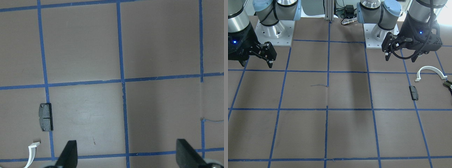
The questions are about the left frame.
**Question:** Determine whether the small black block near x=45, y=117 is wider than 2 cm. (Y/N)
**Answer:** Y

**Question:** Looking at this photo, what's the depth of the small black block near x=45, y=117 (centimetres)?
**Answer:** Maybe 52.6 cm.

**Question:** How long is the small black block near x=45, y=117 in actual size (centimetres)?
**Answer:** I make the small black block near x=45, y=117 about 9.3 cm.

